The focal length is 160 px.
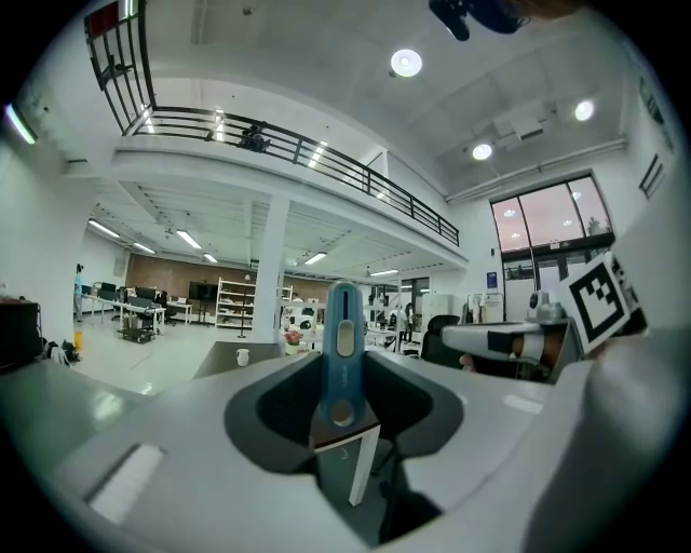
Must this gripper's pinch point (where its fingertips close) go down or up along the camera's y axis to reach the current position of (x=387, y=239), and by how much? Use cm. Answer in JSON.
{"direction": "up", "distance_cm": 71.1}

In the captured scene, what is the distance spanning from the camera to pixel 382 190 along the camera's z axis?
2923 mm

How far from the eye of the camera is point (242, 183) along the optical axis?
4.794ft

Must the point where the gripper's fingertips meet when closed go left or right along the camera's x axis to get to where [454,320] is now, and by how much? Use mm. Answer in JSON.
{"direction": "right", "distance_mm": 798}

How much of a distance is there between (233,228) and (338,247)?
7.659 feet

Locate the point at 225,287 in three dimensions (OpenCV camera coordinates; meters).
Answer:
(-4.283, 0.404, 5.161)

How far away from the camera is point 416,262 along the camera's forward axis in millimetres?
5075

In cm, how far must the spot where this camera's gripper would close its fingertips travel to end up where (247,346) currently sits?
146.8

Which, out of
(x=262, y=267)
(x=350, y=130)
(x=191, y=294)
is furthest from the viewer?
(x=191, y=294)

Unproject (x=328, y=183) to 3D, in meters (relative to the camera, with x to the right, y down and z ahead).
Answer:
(-0.187, -1.200, 1.917)

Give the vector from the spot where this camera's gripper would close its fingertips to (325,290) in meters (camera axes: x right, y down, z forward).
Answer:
(-0.761, 0.507, 6.689)

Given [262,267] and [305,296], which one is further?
[305,296]

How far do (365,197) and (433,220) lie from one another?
106.14 inches

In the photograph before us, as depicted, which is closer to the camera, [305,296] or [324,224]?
[324,224]

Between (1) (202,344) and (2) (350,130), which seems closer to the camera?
(1) (202,344)

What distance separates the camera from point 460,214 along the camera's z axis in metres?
4.716

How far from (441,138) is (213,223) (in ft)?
20.069

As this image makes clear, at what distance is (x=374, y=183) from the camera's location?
2.783 m

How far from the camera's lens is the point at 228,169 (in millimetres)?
1377

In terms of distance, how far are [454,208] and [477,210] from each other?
2.894 feet

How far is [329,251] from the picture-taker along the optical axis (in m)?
3.782

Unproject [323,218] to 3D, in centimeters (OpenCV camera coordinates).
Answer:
(-27.9, -81.0, 219.1)

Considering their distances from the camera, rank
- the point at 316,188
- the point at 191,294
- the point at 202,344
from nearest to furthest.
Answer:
the point at 316,188 → the point at 202,344 → the point at 191,294

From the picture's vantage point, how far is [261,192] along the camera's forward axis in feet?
5.191

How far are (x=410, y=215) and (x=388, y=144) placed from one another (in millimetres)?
1841

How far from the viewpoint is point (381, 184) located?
9.294ft

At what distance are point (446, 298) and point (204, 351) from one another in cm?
655.9
